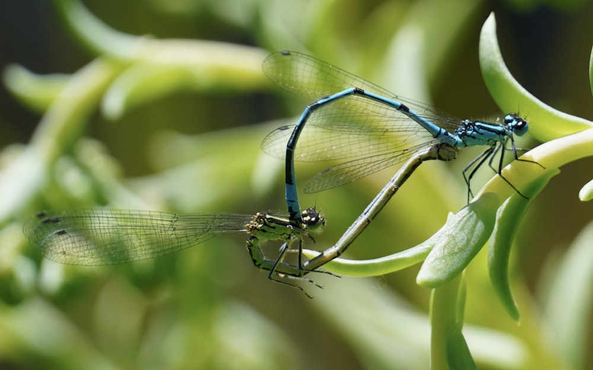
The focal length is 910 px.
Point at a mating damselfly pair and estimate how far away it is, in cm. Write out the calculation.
Position in the image: (322, 137)
Endpoints: (48, 258), (518, 115)
Apparent size = sqrt((518 - 48)^2 + (258 - 115)^2) = 491 px
True size: about 4.6 cm
Distance = focal length * true size / apparent size = 910 * 4.6 / 491 = 8.5 cm
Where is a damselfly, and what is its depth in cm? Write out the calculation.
Position in the image: (163, 234)
Endpoints: (25, 234), (322, 227)
Apparent size = sqrt((322 - 25)^2 + (234 - 227)^2) = 297 px
True size: about 2.8 cm
Distance = focal length * true size / apparent size = 910 * 2.8 / 297 = 8.6 cm
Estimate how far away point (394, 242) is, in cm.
10.4
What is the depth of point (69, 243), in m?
0.086
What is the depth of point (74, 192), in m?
0.089
